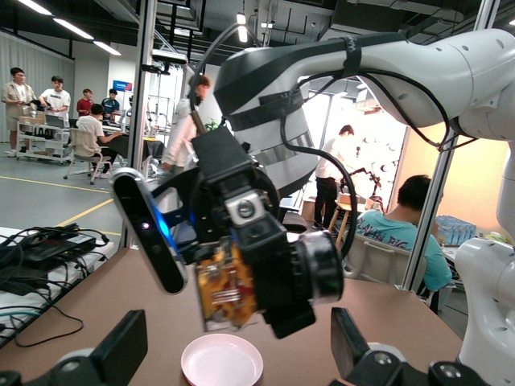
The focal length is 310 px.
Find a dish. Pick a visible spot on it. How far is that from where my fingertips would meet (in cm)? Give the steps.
Where the fingertips would meet: at (240, 314), depth ≈ 16.4 cm
Dish: at (217, 359), depth ≈ 72.1 cm
Forward = object depth - fingertip depth = 72.1 - 16.4 = 55.7 cm
Right of the fingertips ≈ -8.8 cm
Down from the fingertips ≈ 31.8 cm
Total distance = sqrt(forward^2 + right^2 + down^2) = sqrt(55.7^2 + (-8.8)^2 + 31.8^2) = 64.7 cm
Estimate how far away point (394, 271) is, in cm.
158.3
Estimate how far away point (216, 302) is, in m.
0.210
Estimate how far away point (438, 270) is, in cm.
157.8
